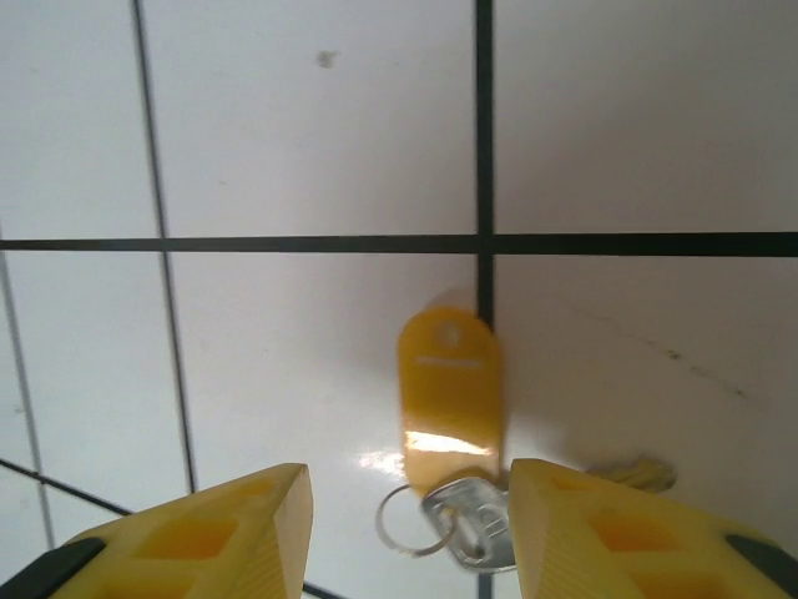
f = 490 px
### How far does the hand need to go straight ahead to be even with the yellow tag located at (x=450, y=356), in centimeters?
Around 2.2 cm.

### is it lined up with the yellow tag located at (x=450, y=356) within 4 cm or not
Yes.

